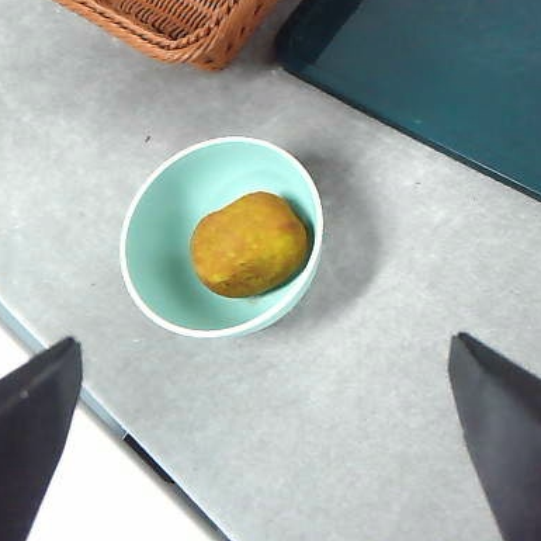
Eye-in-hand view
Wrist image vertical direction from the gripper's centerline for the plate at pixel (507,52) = Up.
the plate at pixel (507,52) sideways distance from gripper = Right 6.1 in.
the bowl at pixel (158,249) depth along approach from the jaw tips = 9.5 in.
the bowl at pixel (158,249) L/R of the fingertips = Left.
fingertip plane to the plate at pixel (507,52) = 12.2 in.
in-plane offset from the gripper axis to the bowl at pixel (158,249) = Left 2.6 in, then down 3.6 in.
